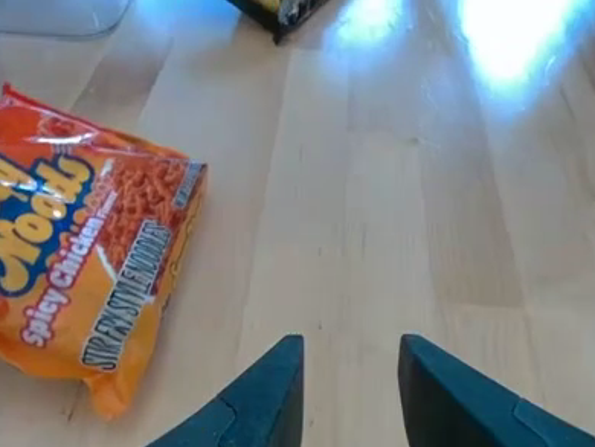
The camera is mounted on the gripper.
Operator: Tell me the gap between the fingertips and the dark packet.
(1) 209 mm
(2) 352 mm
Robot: (2) 352 mm
